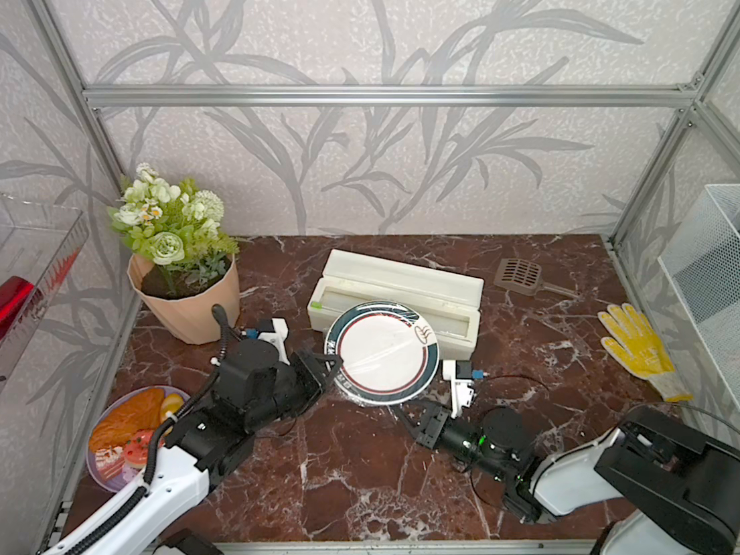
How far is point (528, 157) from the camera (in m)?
1.102
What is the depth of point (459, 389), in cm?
77.1
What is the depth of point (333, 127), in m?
1.044
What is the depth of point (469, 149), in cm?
108.6
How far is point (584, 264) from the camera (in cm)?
118.5
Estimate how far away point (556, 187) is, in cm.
116.8
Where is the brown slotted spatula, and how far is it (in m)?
(521, 275), 1.127 m
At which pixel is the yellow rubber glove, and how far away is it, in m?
(631, 351), 1.016 m
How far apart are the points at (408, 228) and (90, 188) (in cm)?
72.5
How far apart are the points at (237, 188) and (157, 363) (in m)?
0.433
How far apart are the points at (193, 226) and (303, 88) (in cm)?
35.3
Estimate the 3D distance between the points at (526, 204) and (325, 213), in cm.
49.5
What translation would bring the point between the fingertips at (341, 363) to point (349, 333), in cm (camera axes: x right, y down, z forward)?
1.1, -4.4, 3.4
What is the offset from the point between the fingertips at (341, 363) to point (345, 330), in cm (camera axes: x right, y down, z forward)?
0.5, -4.8, 3.3
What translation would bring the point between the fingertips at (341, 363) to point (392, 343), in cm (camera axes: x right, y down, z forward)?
8.0, -2.9, 2.0
